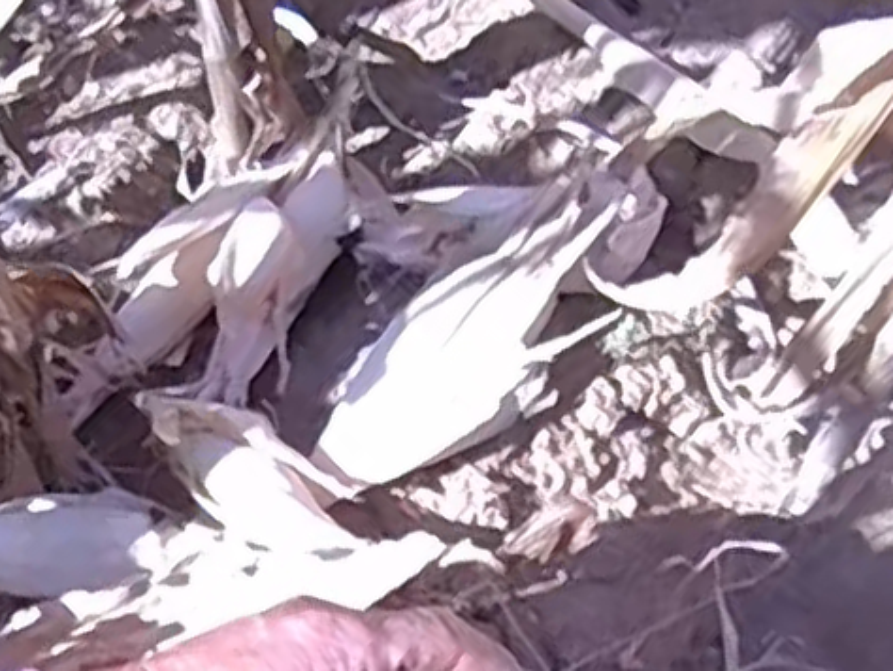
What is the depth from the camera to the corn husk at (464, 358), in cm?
86.3
